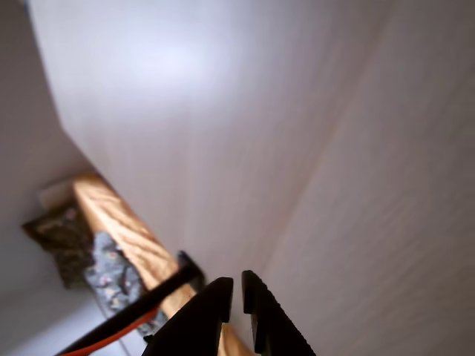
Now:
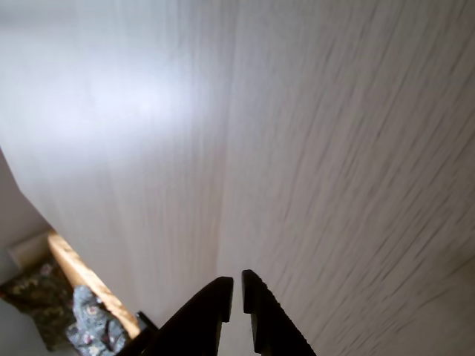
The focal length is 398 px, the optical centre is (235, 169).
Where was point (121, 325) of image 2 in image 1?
[137, 272]
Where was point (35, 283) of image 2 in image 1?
[60, 225]
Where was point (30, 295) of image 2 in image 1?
[53, 236]
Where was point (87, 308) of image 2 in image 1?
[108, 253]
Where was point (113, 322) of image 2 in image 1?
[130, 269]
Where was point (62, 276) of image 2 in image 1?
[84, 222]
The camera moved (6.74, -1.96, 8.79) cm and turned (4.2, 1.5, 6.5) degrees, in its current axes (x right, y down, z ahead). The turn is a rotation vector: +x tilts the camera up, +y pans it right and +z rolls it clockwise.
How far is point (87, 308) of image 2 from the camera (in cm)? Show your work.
Match in image 1: (108, 253)
Lens distortion: small
With the camera's turn undone = (108, 253) rotated by (-4.2, -1.5, -6.5) degrees = (106, 300)
Parallax in x = 106 − 87 = 19 px
Pixels from centre = 106 − 235 = -129 px
Depth = (focal length × move right − pixels from centre × move ahead) / parallax = (398 × 6.74 − (-129) × 8.79) / 19 = (2682.52 − (-1133.91)) / 19 = 3816.43 / 19 = 200.9 cm
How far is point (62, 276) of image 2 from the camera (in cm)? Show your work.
Match in image 1: (84, 222)
Lens distortion: small
With the camera's turn undone = (84, 222) rotated by (-4.2, -1.5, -6.5) degrees = (79, 271)
Parallax in x = 79 − 62 = 17 px
Pixels from centre = 79 − 235 = -156 px
Depth = (focal length × move right − pixels from centre × move ahead) / parallax = (398 × 6.74 − (-156) × 8.79) / 17 = (2682.52 − (-1371.24)) / 17 = 4053.76 / 17 = 238.5 cm
